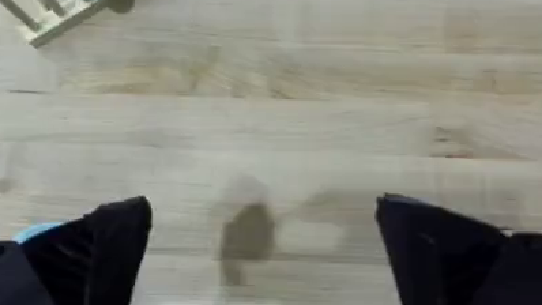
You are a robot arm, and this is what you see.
Can you estimate how far pixel (264, 68) is from pixel (120, 151) in centimetres? Format: JSON
=> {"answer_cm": 14.4}
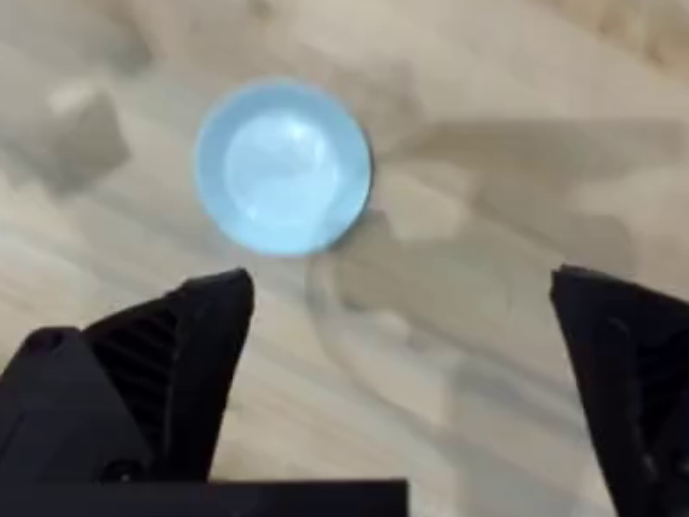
Can you estimate how far pixel (593, 165) is from pixel (616, 0) in centimetres? Format: JSON
=> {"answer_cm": 10.4}
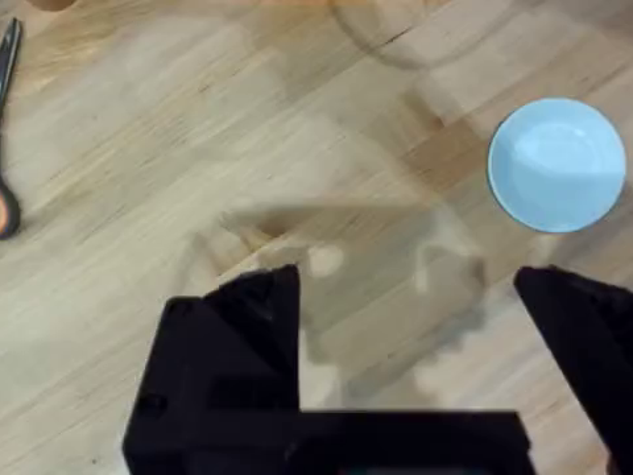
Can you estimate how far pixel (611, 78) is from pixel (125, 232) in centimetres? Format: JSON
=> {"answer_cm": 44.4}
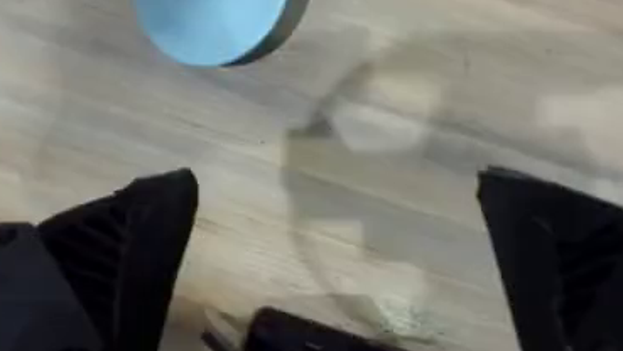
Can you estimate how far pixel (455, 70) is from pixel (333, 304) in centimetres? Format: JSON
=> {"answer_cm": 17.9}
